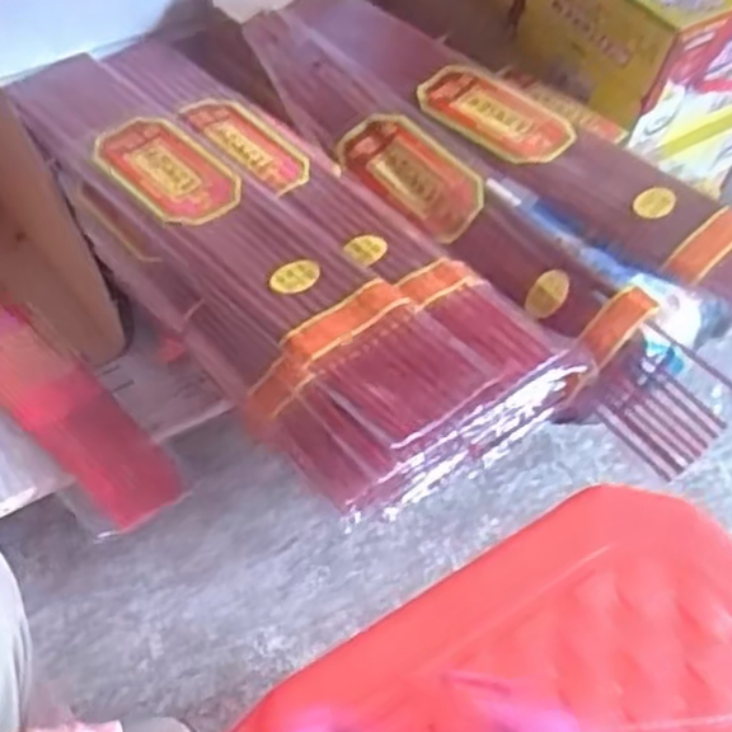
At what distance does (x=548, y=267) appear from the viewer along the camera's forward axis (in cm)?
94.2

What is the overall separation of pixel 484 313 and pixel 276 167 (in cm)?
26.7

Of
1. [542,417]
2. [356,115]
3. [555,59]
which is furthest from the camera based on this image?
[555,59]

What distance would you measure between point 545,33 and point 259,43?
369 mm

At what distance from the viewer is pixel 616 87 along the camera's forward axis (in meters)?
1.187

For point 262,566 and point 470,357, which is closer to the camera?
point 470,357

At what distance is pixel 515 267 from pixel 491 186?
10.3 cm

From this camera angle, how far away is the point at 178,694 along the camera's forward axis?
0.835 meters

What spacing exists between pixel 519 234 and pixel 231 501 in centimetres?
40.7

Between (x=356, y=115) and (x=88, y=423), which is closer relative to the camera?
(x=88, y=423)

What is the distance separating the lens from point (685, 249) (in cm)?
94.6

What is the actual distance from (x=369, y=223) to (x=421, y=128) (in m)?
0.177

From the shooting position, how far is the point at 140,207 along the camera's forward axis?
0.898 meters

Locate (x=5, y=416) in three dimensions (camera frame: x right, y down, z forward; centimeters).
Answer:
(-34.3, 4.7, 85.2)

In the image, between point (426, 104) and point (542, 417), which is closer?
point (542, 417)

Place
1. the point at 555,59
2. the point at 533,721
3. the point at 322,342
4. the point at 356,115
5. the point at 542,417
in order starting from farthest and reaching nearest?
the point at 555,59 > the point at 356,115 > the point at 542,417 > the point at 322,342 > the point at 533,721

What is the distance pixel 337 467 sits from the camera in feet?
2.405

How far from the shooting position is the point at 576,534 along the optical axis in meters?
0.477

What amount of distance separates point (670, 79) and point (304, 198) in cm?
50.4

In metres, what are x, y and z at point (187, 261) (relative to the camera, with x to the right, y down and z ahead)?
(-0.166, -0.096, 0.857)

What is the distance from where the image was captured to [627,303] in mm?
872

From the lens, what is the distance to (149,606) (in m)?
0.898

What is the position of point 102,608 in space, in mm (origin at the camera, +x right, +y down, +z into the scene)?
(-264, 242, 889)
